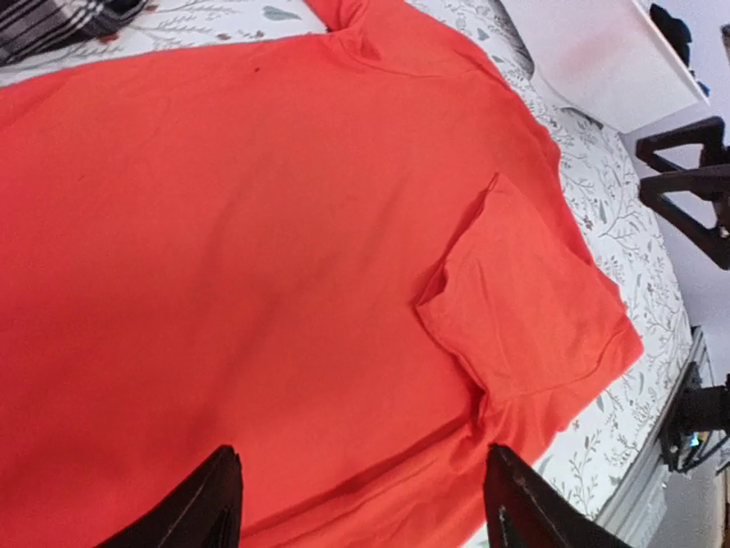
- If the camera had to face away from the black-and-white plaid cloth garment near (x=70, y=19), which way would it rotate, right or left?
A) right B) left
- A
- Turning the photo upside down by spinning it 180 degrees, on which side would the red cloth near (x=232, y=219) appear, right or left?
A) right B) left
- A
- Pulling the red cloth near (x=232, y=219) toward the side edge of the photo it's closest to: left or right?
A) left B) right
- A
